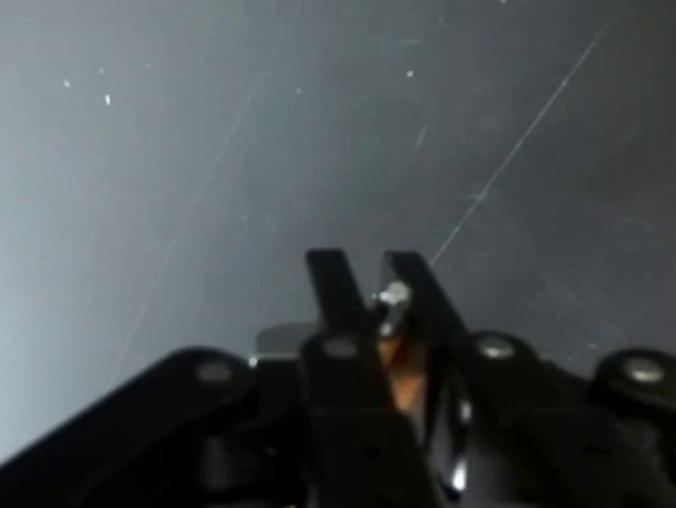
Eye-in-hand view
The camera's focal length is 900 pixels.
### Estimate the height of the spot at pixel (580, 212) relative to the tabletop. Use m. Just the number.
0.00

